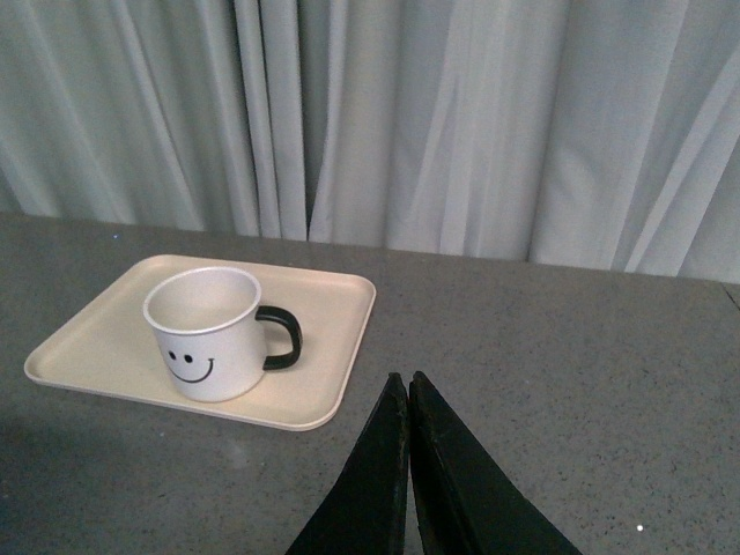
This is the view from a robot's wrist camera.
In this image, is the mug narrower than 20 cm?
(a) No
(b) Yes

(b) Yes

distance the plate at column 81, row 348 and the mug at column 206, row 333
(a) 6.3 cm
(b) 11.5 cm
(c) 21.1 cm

(c) 21.1 cm

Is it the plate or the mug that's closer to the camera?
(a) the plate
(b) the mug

(b) the mug

